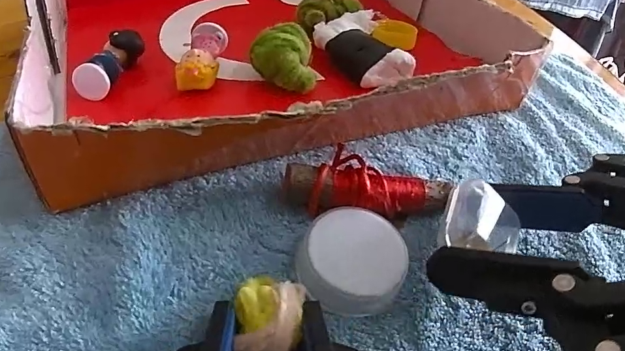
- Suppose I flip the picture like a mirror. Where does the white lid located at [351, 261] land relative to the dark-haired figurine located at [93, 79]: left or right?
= left
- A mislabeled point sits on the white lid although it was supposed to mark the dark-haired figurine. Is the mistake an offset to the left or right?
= right
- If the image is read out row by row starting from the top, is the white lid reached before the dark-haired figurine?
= no
